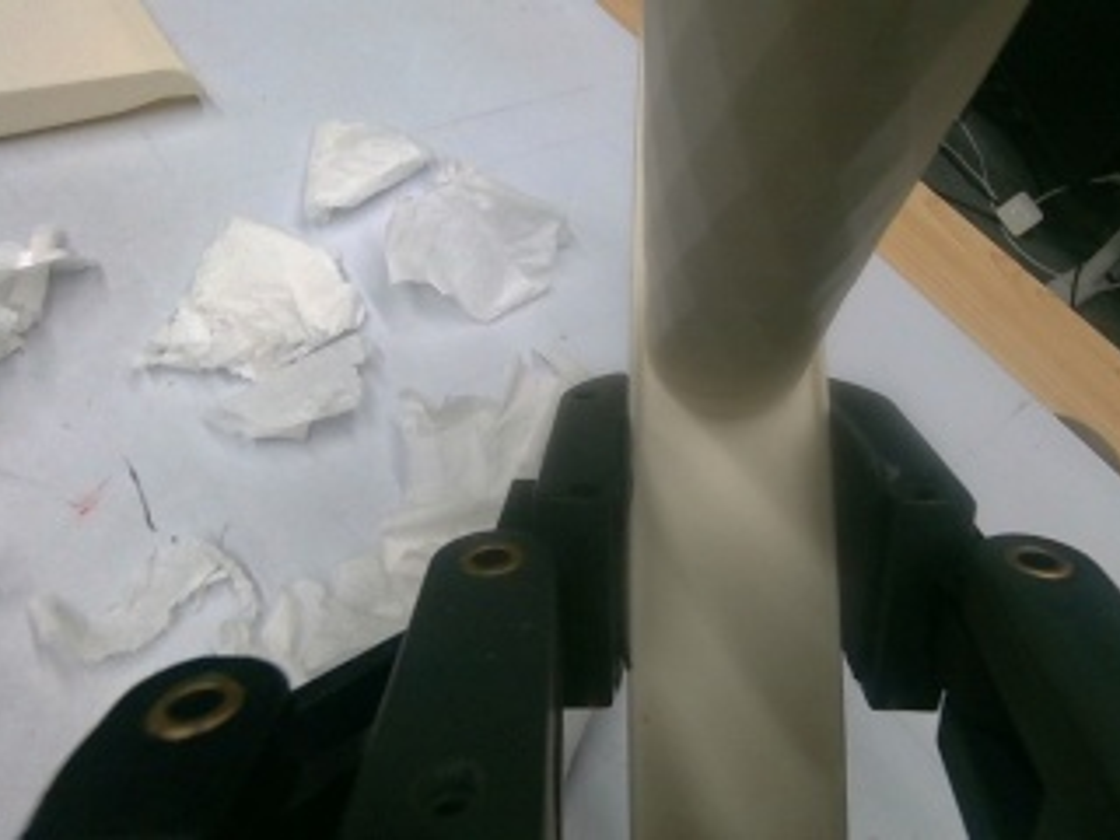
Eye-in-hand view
**Quick one: is the paper at (474, 236) under 10 cm wide? Reply YES or NO.**
YES

